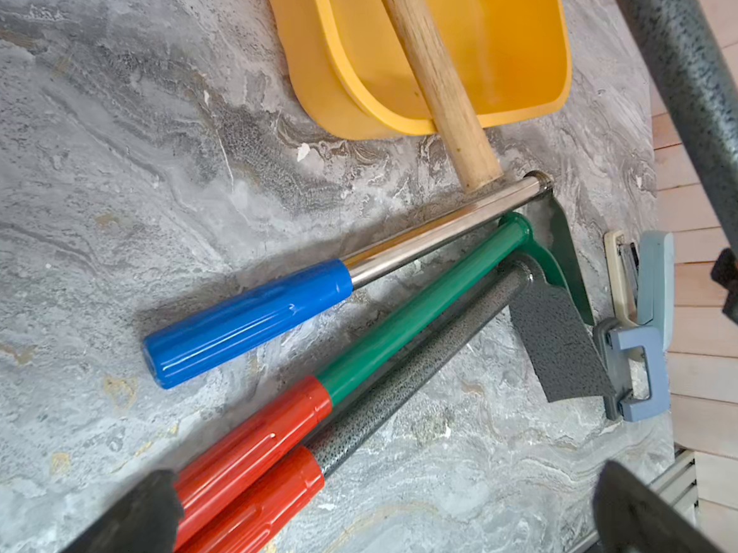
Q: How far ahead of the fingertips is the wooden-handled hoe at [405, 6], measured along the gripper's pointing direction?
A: 186 mm
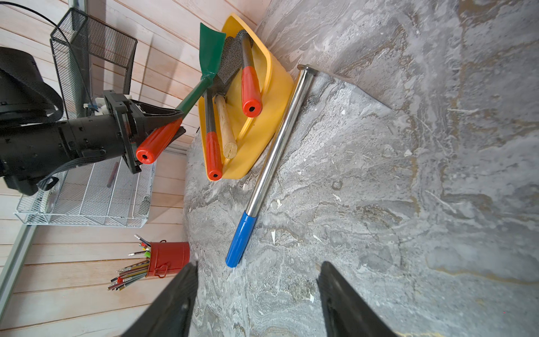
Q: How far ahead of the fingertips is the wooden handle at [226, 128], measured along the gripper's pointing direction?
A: 265 mm
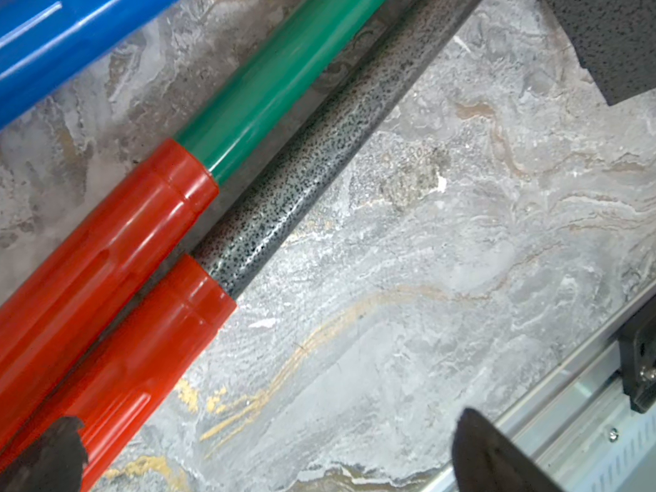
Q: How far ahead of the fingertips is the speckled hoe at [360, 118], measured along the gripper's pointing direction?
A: 84 mm
